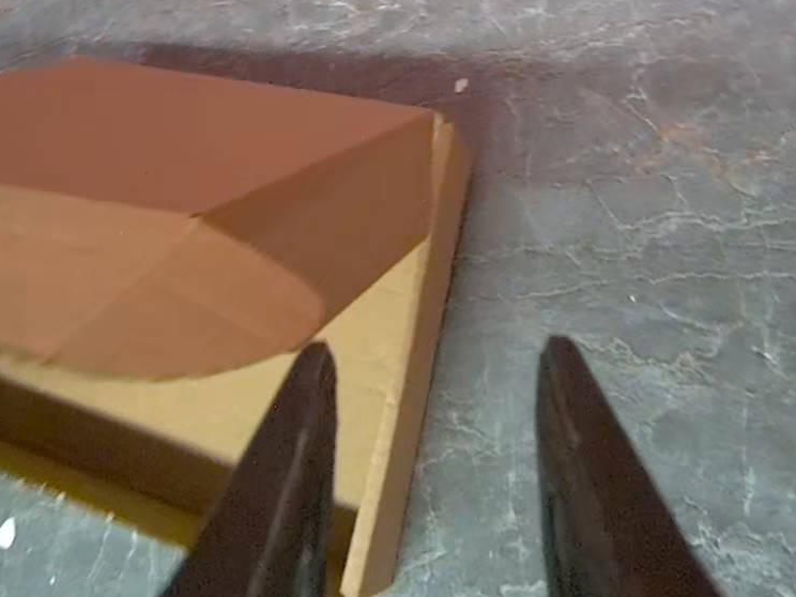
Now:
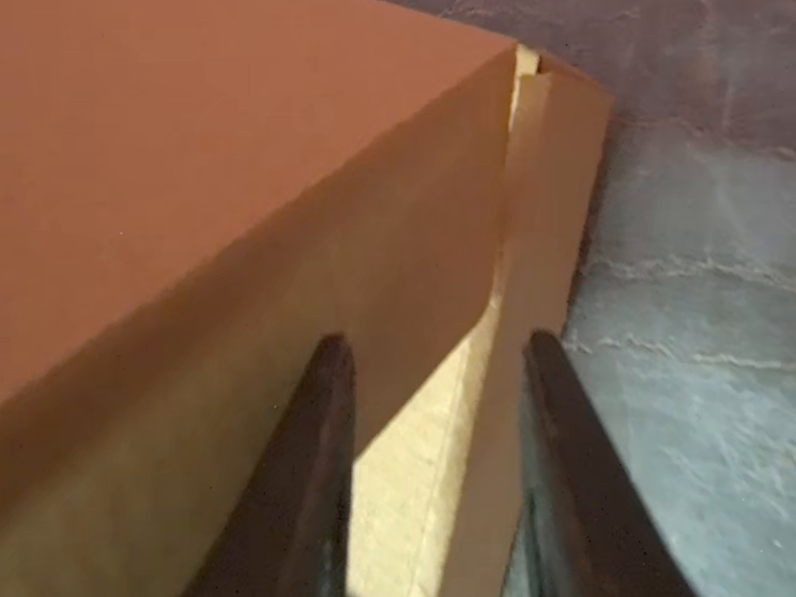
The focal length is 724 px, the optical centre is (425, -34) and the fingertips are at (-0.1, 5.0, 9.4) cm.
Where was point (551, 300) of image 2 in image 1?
[444, 263]
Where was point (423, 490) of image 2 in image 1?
[393, 349]
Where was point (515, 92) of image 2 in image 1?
[435, 132]
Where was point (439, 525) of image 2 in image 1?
[401, 370]
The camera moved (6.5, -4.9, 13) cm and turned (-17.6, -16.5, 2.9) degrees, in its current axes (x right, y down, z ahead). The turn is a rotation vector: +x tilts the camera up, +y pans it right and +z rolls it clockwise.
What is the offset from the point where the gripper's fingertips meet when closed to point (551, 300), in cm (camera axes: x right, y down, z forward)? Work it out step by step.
In image 1: (444, 263)
Lens distortion: small
Without the rotation = (444, 263) rotated by (17.6, 16.5, -2.9) degrees = (662, 26)
Parallax in y = 26 − 300 = -274 px
Pixels from centre = 26 − (-34) = 60 px
Depth = (focal length × move down − pixels from centre × move ahead) / parallax = (724 × (-4.9) − 60 × 13) / (-274) = (-3547.6 − 780) / (-274) = -4327.6 / (-274) = 15.8 cm
Right of the camera ≈ 2.8 cm
Down from the camera ≈ 6.8 cm
From the fingertips = (right, down, depth) − fingertips = (2.8, 6.8, 15.8) − (-0.1, 5.0, 9.4) = (2.9, 1.8, 6.4) cm
Between the fingers? no
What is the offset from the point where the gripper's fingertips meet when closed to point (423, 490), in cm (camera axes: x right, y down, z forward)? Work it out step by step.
In image 1: (393, 349)
Lens distortion: small
Without the rotation = (393, 349) rotated by (17.6, 16.5, -2.9) degrees = (612, 99)
Parallax in y = 99 − 490 = -391 px
Pixels from centre = 99 − (-34) = 133 px
Depth = (focal length × move down − pixels from centre × move ahead) / parallax = (724 × (-4.9) − 133 × 13) / (-391) = (-3547.6 − 1729) / (-391) = -5276.6 / (-391) = 13.5 cm
Right of the camera ≈ 0.0 cm
Down from the camera ≈ 9.2 cm
From the fingertips = (right, down, depth) − fingertips = (0.0, 9.2, 13.5) − (-0.1, 5.0, 9.4) = (0.1, 4.2, 4.1) cm
Between the fingers? no
